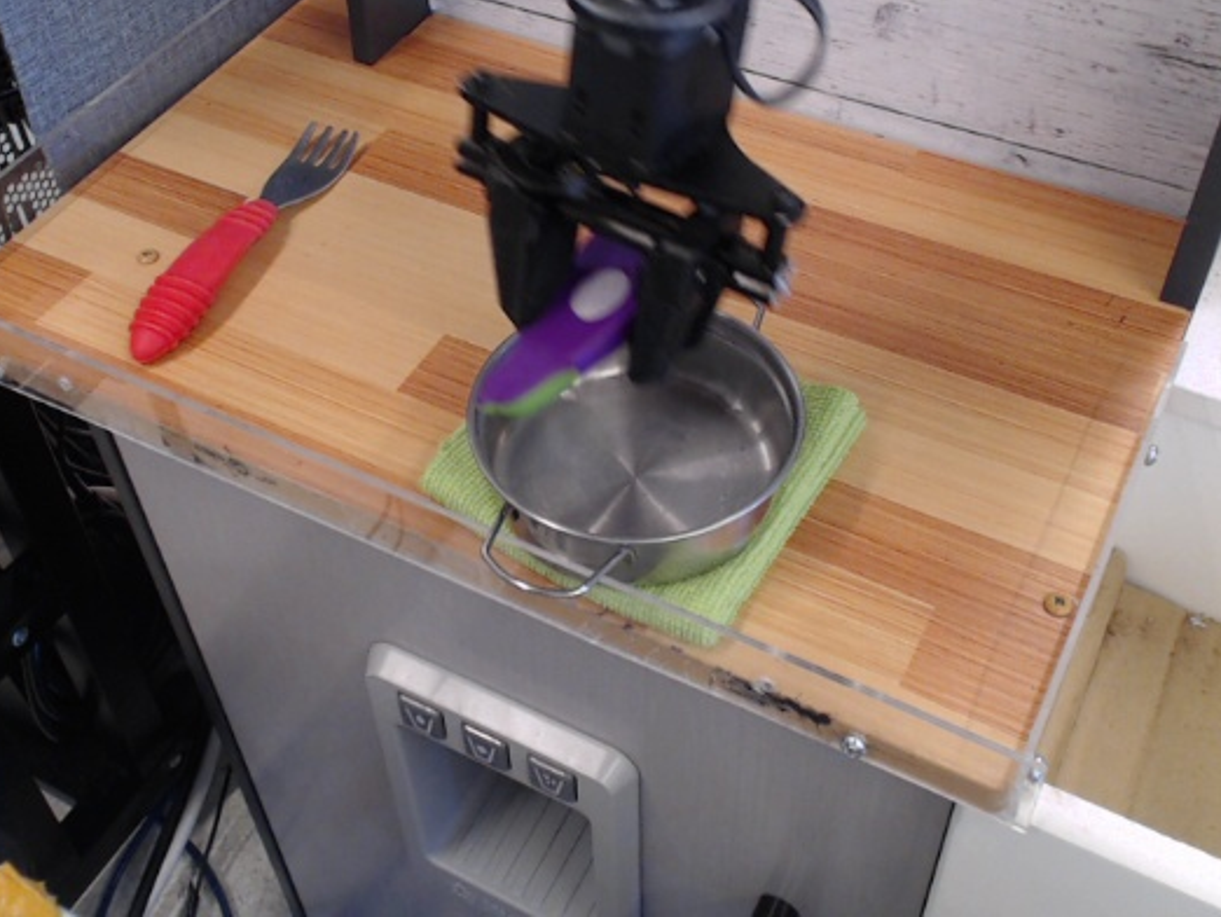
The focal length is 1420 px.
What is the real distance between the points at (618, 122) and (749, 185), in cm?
3.7
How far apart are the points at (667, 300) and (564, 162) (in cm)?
5.3
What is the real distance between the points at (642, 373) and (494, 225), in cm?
5.8
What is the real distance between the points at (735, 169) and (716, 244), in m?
0.020
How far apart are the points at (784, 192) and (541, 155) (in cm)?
6.9
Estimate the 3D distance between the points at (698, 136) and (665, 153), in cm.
1.9
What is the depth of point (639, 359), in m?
0.393
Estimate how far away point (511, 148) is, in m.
0.389
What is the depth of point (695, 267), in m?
0.365
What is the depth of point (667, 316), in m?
0.377
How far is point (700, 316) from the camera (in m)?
0.403
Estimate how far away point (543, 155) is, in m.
0.388
